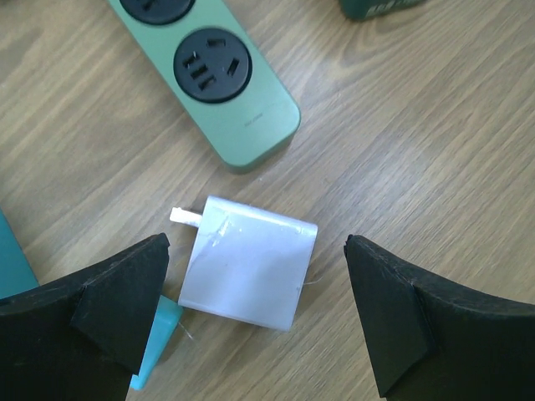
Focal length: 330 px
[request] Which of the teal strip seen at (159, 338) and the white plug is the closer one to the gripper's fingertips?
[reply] white plug
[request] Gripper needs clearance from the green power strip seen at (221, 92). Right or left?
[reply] right
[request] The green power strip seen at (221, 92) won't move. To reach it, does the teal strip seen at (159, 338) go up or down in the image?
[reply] up
